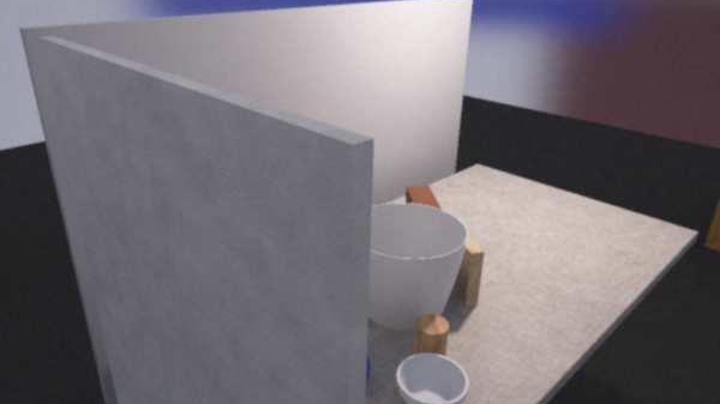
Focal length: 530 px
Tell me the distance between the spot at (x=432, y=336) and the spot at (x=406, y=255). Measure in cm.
27.6cm.

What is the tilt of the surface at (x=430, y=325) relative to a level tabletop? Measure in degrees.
0°.

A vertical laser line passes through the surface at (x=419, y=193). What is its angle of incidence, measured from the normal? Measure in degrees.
0°.

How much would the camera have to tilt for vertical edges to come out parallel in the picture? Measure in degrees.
25°.

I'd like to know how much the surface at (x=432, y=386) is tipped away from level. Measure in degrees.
1°.

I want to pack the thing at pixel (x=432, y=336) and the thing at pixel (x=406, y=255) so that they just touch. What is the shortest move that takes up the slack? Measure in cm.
3.0cm.

